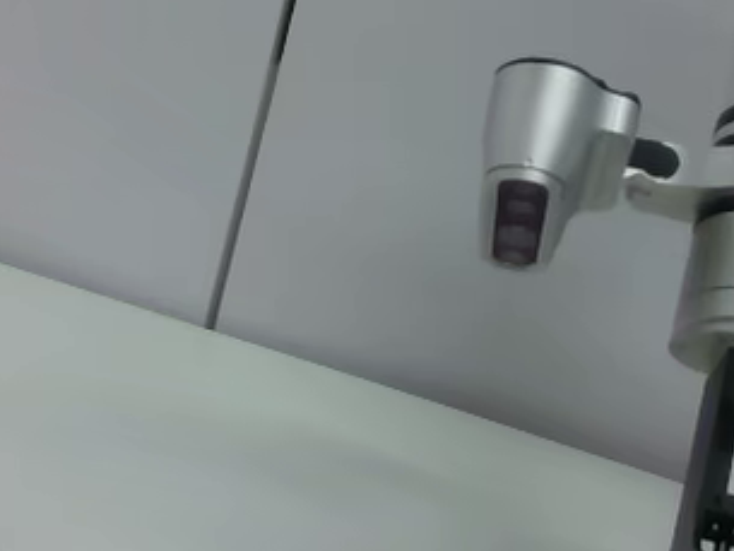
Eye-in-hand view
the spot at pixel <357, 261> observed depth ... 83.1 centimeters
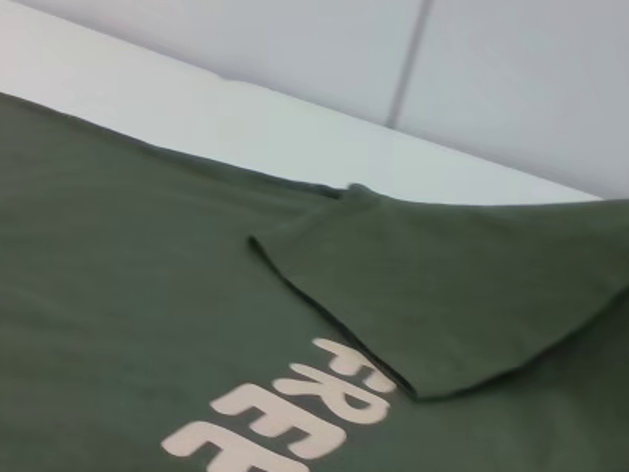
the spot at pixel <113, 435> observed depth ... 35.7 centimeters
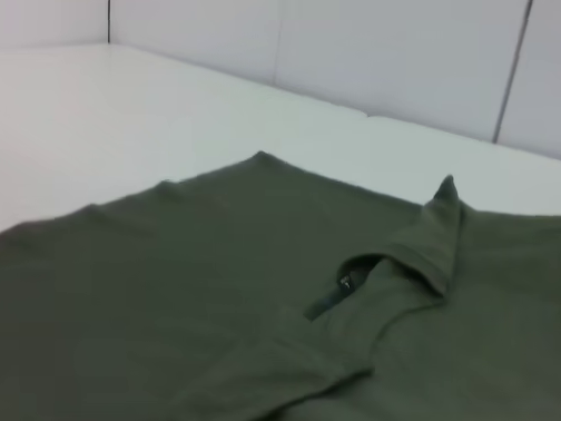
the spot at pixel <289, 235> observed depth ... 57.4 centimeters
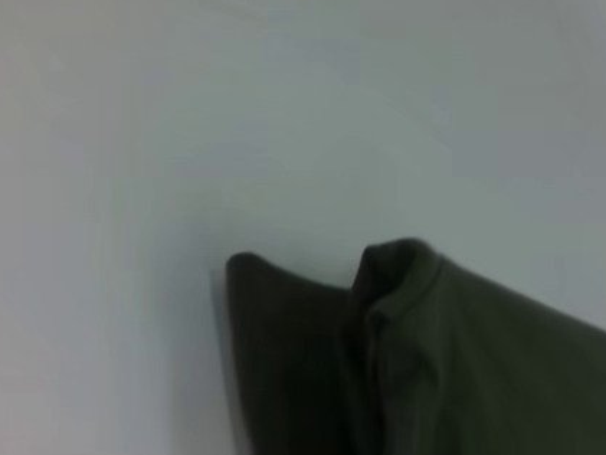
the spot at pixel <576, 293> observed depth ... 37.9 centimeters
